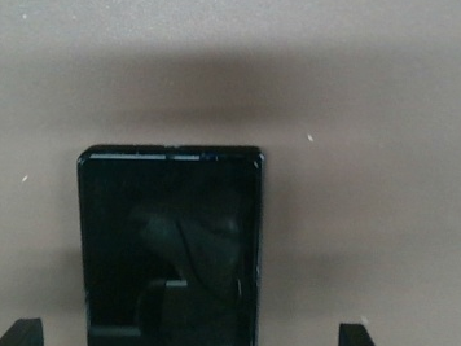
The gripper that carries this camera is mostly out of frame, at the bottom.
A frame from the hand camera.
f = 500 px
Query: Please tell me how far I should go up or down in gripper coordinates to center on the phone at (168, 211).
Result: Shift 3.5 cm up.
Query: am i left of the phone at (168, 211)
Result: No
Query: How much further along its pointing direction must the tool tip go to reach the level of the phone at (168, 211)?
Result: It's 2.6 cm.
